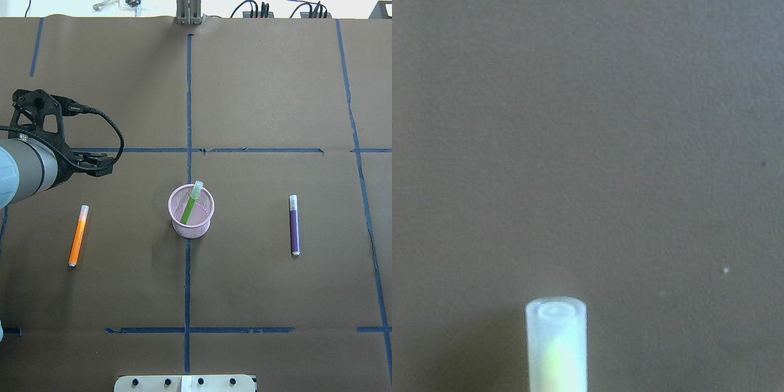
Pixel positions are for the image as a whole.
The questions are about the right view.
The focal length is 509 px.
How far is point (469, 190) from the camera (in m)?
0.132
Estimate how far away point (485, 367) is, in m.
0.144
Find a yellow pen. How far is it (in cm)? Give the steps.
Location: (556, 389)
Edges: (530, 387), (587, 386)
Span in pixels = √((587 - 530)² + (387 - 386)²) = 57 px
Real span ≈ 1.6 cm
Distance = focal length · real span / span in pixels = 509 · 1.6 / 57 = 14.3 cm
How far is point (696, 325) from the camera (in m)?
0.142
